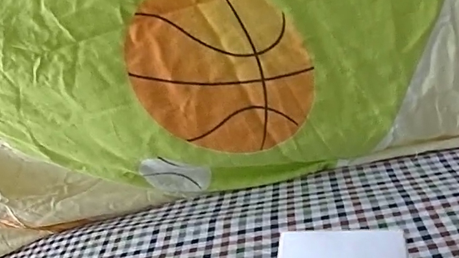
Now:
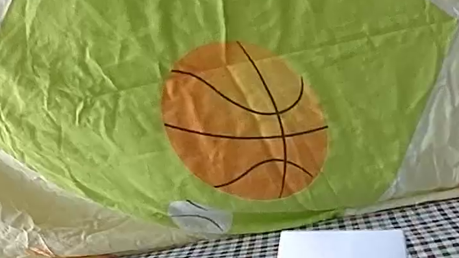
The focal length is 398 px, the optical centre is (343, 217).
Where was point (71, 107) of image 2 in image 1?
[27, 65]
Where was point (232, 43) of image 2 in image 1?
out of view
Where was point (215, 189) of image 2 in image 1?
[188, 143]
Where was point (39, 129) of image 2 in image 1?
out of view
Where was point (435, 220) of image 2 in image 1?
[437, 173]
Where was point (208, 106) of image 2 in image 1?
[176, 50]
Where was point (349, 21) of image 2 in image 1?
out of view
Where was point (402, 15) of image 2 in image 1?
out of view
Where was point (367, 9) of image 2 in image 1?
out of view
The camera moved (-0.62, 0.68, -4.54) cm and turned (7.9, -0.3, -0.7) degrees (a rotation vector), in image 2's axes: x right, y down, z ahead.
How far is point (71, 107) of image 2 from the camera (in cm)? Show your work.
Same point in image 1: (27, 65)
Lens distortion: too large to triangulate
Depth by eye ≈ 30.2 cm
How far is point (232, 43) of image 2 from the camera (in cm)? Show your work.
Same point in image 1: out of view, so can't triangulate
Depth by eye ≈ 32.4 cm
